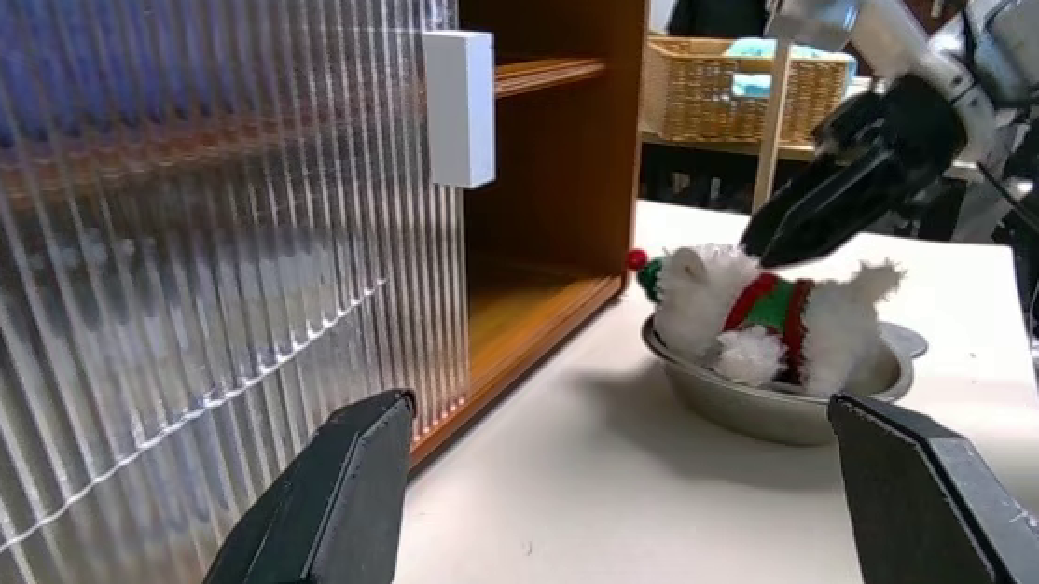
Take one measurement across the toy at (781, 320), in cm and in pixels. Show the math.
Physical size ≈ 11.7 cm
Opposite edges: (658, 308), (877, 331)
Apparent size = sqrt((877 - 658)^2 + (331 - 308)^2) = 220 px
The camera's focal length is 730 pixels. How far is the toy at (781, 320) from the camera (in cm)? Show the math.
Distance = focal length * physical size / apparent size = 730 * 11.7 / 220 = 38.8 cm
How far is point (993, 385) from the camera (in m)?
0.443
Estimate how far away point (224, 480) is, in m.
0.245
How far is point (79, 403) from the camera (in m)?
0.193
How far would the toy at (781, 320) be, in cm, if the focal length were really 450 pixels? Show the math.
Distance = focal length * physical size / apparent size = 450 * 11.7 / 220 = 23.9 cm
